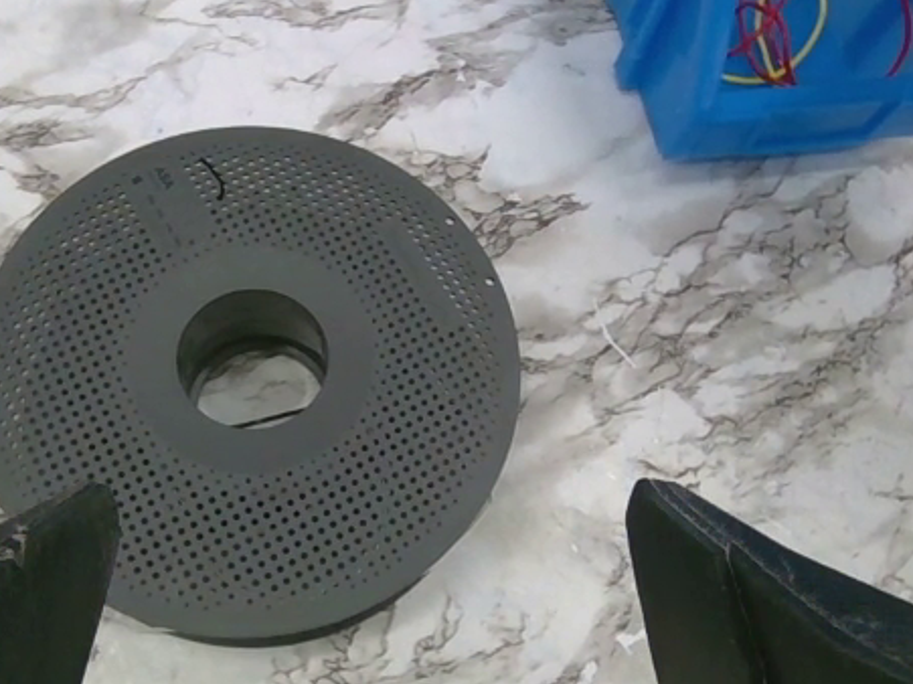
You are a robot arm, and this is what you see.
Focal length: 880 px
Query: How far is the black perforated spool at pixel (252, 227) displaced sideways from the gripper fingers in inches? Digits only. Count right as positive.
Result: -2.2
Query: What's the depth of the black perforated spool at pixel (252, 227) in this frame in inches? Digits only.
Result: 13.3
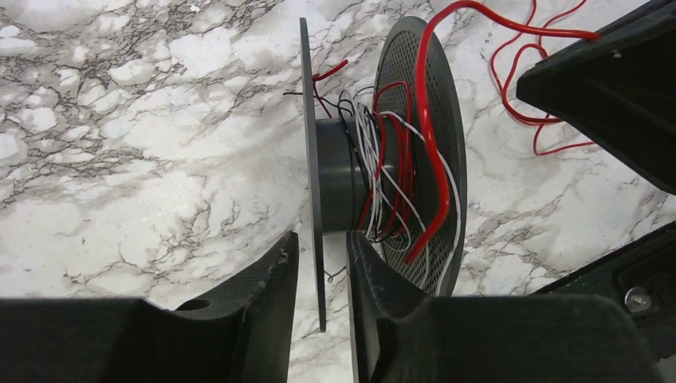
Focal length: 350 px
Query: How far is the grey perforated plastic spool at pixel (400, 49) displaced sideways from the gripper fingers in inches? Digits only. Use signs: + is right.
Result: +1.7
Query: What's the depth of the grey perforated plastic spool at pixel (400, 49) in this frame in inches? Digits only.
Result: 8.2
